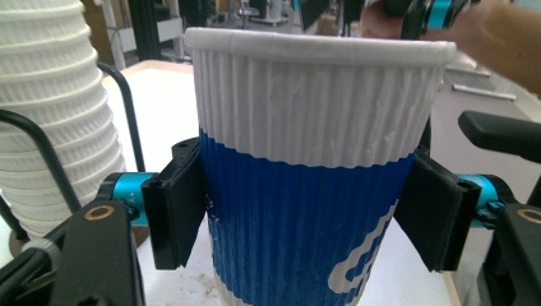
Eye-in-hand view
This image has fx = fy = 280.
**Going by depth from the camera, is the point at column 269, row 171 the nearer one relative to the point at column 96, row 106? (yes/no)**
Yes.

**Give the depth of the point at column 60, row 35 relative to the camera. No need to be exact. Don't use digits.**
One hundred forty-eight millimetres.

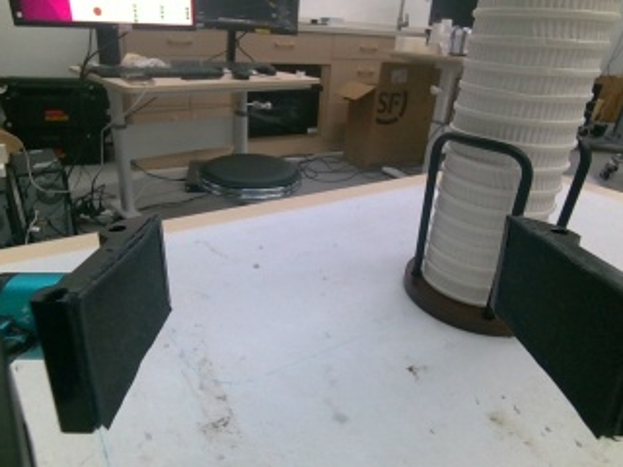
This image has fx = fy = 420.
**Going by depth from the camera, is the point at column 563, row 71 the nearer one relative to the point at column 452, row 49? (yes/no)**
Yes.

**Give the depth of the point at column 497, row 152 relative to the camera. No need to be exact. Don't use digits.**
Two hundred sixty-two millimetres.

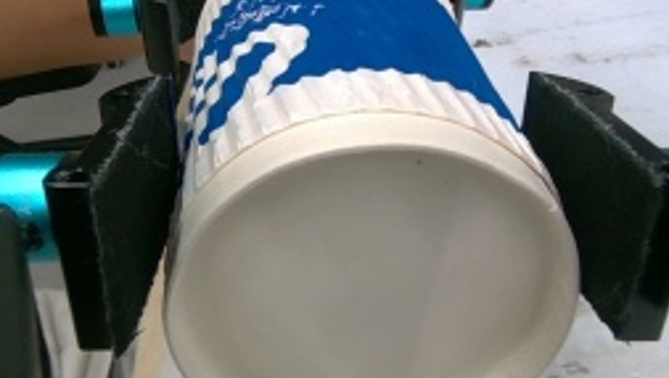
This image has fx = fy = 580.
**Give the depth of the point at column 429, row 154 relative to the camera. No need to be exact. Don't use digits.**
Seventy millimetres.

